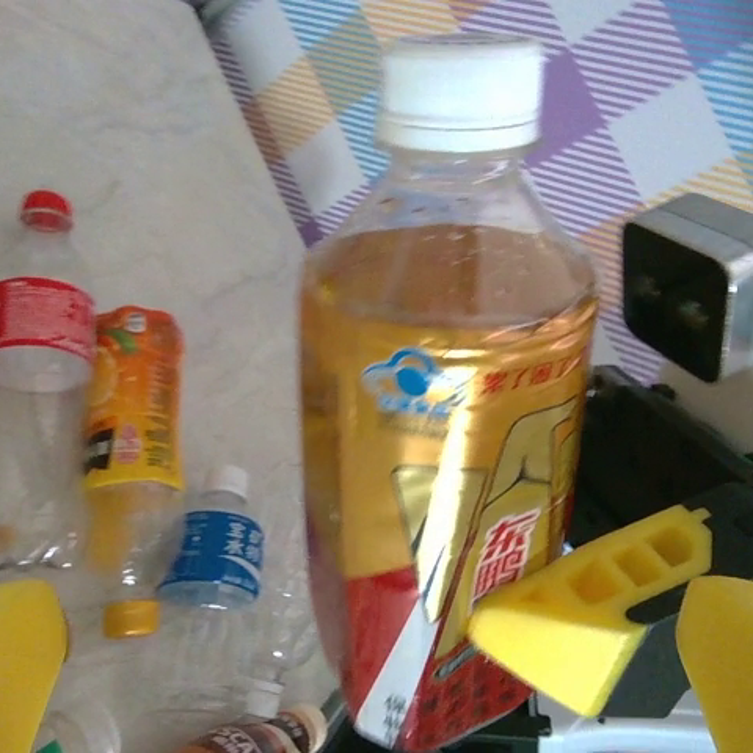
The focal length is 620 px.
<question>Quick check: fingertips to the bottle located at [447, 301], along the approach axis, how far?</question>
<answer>The forward offset of the bottle located at [447, 301] from the gripper's fingertips along the tool axis is 3.9cm.</answer>
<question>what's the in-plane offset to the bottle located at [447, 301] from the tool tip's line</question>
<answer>The gripper is lined up with the bottle located at [447, 301] once it moves 1.4cm right and 3.6cm up.</answer>
